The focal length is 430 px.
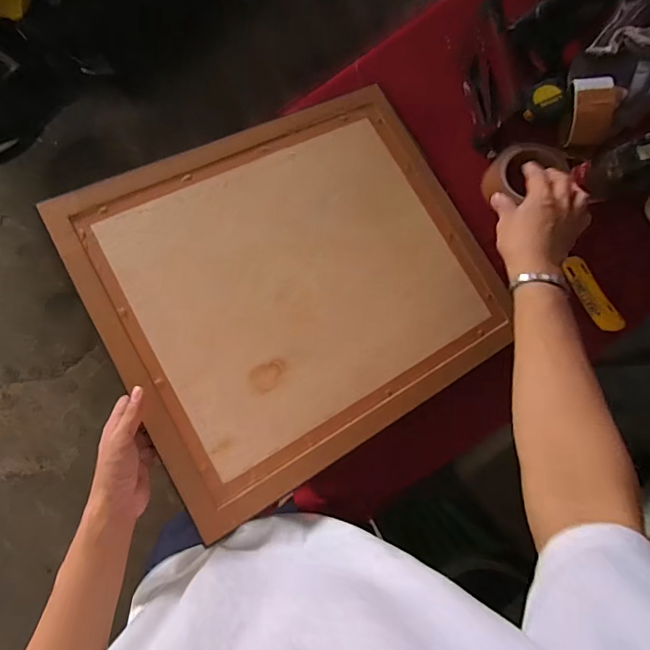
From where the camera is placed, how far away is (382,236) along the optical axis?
643 mm

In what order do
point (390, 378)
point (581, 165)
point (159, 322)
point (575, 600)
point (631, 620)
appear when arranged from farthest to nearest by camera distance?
point (581, 165) → point (390, 378) → point (159, 322) → point (575, 600) → point (631, 620)

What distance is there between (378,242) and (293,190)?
0.14 m

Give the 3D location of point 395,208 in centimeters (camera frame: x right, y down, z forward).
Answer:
(10.1, -17.5, 64.9)

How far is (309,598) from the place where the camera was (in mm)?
381

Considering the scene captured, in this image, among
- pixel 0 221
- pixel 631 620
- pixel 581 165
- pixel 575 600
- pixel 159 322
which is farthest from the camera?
pixel 0 221

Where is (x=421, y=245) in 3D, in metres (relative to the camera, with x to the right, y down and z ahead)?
(0.137, -0.120, 0.654)

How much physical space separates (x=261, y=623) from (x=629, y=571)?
0.26 m

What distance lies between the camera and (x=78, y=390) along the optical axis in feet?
4.43

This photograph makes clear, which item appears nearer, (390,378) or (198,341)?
(198,341)

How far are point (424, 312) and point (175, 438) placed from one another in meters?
0.38

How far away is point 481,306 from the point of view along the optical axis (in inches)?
26.51

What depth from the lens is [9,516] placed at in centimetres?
139.6

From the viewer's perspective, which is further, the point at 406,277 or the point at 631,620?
the point at 406,277

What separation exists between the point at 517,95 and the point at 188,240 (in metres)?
0.49

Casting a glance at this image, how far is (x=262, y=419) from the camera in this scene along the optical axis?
54.8cm

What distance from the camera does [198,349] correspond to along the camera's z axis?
1.763 ft

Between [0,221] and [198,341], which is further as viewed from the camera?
[0,221]

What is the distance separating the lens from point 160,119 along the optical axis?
59.20 inches

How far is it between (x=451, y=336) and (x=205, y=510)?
15.74 inches

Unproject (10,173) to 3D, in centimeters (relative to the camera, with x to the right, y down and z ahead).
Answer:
(-111.1, -53.8, 137.3)

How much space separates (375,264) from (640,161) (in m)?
0.38

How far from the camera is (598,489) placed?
0.37m
